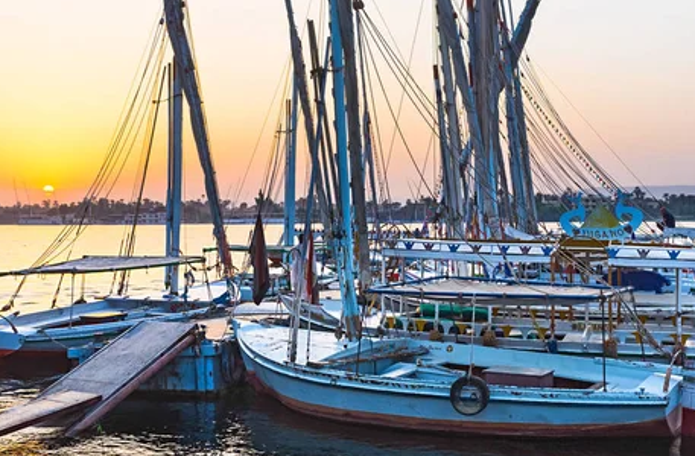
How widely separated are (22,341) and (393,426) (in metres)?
16.4

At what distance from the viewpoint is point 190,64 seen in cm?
3927

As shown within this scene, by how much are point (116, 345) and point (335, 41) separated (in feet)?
39.0

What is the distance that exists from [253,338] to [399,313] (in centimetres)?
561

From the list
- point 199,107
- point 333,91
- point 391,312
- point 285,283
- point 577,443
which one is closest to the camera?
point 577,443

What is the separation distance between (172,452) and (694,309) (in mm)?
20197

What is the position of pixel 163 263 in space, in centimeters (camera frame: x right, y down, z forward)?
(-742, 145, 3460)

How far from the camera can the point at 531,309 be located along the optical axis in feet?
103

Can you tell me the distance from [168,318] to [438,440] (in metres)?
15.8

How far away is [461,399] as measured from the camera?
70.2ft

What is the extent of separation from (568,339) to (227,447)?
11827 millimetres

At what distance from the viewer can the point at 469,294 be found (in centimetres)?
2455

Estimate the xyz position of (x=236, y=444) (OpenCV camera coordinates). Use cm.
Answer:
(-298, 581, 2276)

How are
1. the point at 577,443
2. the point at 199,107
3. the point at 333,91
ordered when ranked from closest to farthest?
1. the point at 577,443
2. the point at 333,91
3. the point at 199,107

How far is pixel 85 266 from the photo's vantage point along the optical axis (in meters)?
33.6

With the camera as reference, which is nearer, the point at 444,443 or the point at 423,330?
the point at 444,443

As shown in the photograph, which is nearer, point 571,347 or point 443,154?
point 571,347

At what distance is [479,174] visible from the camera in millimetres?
40042

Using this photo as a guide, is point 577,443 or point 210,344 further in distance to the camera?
point 210,344

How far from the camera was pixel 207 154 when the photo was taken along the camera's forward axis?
132ft

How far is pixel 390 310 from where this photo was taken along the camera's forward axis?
32853mm

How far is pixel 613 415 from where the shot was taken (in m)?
20.7

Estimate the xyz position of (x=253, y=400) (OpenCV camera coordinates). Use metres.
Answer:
(-3.08, 5.64, 27.73)
